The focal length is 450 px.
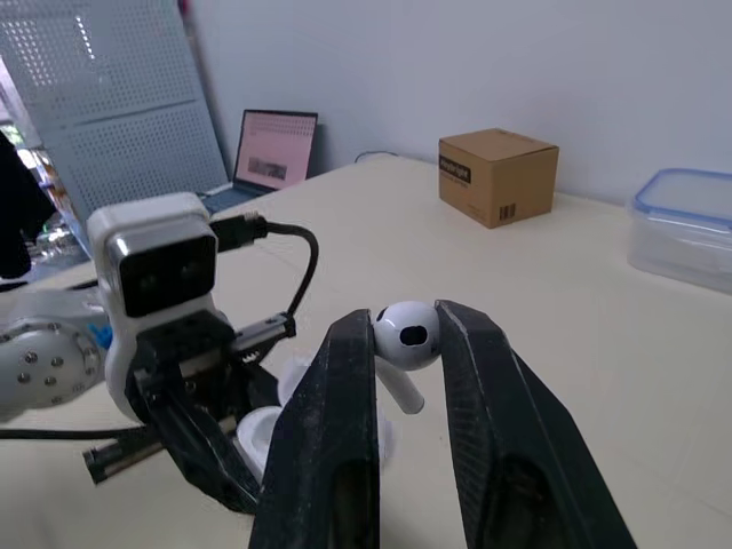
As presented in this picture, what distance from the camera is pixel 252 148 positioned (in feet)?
3.974

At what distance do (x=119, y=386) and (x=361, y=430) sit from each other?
19.5 centimetres

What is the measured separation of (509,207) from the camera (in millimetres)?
573

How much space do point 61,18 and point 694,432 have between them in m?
1.453

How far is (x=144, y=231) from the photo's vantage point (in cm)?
18.2

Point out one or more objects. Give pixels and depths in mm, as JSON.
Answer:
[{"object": "white earbud", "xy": [405, 333], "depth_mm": 97}]

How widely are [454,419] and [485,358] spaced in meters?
0.013

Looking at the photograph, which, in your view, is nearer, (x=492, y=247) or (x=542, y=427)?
(x=542, y=427)

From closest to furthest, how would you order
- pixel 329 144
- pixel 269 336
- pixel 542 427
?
pixel 542 427, pixel 269 336, pixel 329 144

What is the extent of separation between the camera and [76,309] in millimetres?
238

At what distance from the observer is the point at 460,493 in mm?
73

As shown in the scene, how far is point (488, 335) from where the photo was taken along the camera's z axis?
3.08 inches

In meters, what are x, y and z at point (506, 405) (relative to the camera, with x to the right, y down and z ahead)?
(0.020, 0.019, 0.065)

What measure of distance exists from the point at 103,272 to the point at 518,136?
555 mm

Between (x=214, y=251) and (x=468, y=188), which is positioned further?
(x=468, y=188)

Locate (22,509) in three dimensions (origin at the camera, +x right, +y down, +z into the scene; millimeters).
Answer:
(-238, 160, 306)

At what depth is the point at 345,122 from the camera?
94.8 centimetres

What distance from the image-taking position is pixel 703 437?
0.293 meters
